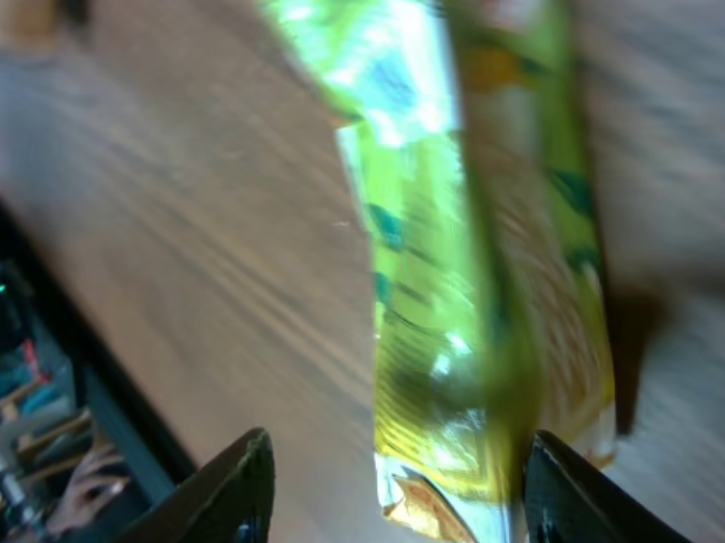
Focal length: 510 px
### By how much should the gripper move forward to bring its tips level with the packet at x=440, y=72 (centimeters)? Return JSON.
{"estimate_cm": 3.1}

